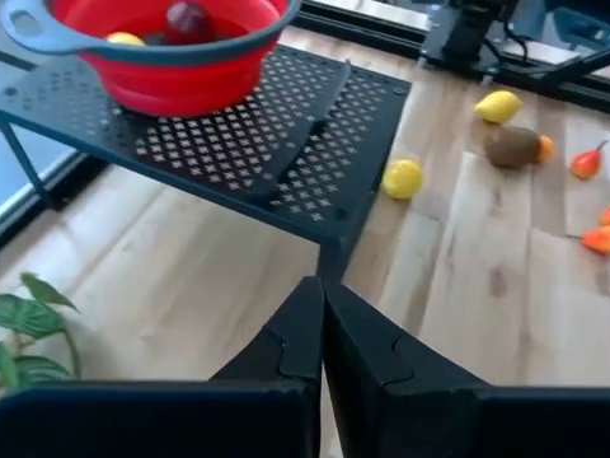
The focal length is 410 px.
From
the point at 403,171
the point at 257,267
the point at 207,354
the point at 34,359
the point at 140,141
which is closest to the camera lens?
the point at 34,359

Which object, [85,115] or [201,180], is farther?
[85,115]

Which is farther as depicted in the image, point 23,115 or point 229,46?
point 23,115

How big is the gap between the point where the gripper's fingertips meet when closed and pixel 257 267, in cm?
31.0

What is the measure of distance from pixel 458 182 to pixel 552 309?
0.182 meters

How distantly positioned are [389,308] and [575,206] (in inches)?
11.65

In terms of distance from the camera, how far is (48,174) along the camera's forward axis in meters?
0.431

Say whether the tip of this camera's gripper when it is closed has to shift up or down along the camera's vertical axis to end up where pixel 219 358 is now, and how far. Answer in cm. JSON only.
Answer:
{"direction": "down", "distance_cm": 9.2}

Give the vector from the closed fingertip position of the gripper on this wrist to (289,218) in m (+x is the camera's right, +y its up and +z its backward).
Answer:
(-0.015, 0.027, -0.173)

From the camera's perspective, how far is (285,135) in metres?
0.340

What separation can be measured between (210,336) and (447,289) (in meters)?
0.240

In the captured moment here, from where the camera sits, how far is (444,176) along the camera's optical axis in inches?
20.93

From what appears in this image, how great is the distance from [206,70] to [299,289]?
23.3 cm

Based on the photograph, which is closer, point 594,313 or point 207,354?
point 207,354

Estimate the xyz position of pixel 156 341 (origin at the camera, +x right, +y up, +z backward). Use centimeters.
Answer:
(-13.1, -9.9, -35.6)

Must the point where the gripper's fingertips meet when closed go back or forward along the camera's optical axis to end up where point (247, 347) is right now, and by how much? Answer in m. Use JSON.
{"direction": "back", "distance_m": 0.042}

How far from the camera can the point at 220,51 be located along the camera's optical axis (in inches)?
10.55

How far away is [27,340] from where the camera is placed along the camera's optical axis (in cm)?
31.6

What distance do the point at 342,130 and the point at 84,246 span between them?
0.281 meters

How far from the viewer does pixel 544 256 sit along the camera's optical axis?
0.466 meters

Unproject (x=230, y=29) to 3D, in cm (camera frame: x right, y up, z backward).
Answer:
(-7.0, 18.8, -38.5)

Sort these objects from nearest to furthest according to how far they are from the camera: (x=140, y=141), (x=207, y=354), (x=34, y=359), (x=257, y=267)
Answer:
(x=34, y=359), (x=140, y=141), (x=207, y=354), (x=257, y=267)

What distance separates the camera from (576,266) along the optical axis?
46.2cm

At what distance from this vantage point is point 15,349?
0.301m

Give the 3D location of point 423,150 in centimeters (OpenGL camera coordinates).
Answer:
(15.7, 10.4, -55.9)

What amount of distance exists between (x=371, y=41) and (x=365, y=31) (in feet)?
0.093

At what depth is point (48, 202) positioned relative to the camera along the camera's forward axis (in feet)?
1.373
